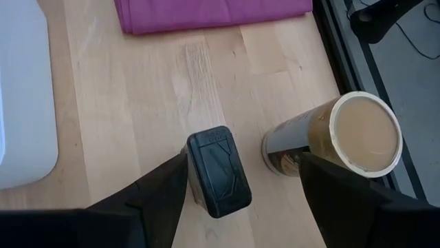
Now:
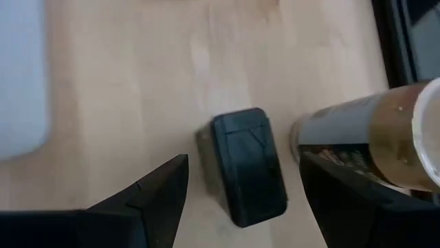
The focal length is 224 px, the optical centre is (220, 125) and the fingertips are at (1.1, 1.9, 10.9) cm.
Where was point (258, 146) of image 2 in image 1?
[224, 154]
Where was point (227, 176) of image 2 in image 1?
[203, 180]
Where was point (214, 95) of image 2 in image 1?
[195, 118]
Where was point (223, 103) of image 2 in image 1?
[202, 124]
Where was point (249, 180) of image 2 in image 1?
[219, 181]
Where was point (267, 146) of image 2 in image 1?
[232, 154]
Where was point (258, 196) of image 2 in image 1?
[227, 193]
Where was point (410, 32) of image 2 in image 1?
[351, 56]
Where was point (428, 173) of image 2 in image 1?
[344, 162]
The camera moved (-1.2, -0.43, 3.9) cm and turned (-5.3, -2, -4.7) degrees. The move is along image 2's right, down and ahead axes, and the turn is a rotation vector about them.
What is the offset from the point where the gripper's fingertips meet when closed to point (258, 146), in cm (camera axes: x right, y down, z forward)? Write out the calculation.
In image 1: (224, 154)
Lens distortion: small
Without the rotation = (224, 154) rotated by (5.3, 2, 4.7) degrees = (230, 134)
Shift in x = 230 − 258 = -28 px
Pixels from centre = 230 − 220 = 10 px
Depth = (focal length × move right − pixels from centre × move ahead) / shift = (224 × (-1.2) − 10 × 3.9) / (-28) = (-268.8 − 39) / (-28) = -307.8 / (-28) = 11.0 cm
Right of the camera = (x − centre x) × depth / focal length = (258 − 220) × 11.0 / 224 = 1.9 cm
Down from the camera = (y − centre y) × depth / focal length = (146 − 125) × 11.0 / 224 = 1.0 cm
Offset = (right, down, depth) − fingertips = (1.9, 1.0, 11.0) − (1.1, 1.9, 10.9) = (0.8, -0.9, 0.1) cm
Would the fingertips close on that exact spot? yes
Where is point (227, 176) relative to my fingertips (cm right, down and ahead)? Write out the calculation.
In image 1: (203, 180)
Lens distortion: small
Without the rotation = (203, 180) rotated by (5.3, 2, 4.7) degrees = (208, 157)
Shift in x = 208 − 227 = -19 px
Pixels from centre = 208 − 220 = -12 px
Depth = (focal length × move right − pixels from centre × move ahead) / shift = (224 × (-1.2) − (-12) × 3.9) / (-19) = (-268.8 − (-46.8)) / (-19) = -222 / (-19) = 11.7 cm
Right of the camera = (x − centre x) × depth / focal length = (227 − 220) × 11.7 / 224 = 0.4 cm
Down from the camera = (y − centre y) × depth / focal length = (176 − 125) × 11.7 / 224 = 2.7 cm
Offset = (right, down, depth) − fingertips = (0.4, 2.7, 11.7) − (1.1, 1.9, 10.9) = (-0.7, 0.8, 0.8) cm
Would the fingertips close on that exact spot? maybe
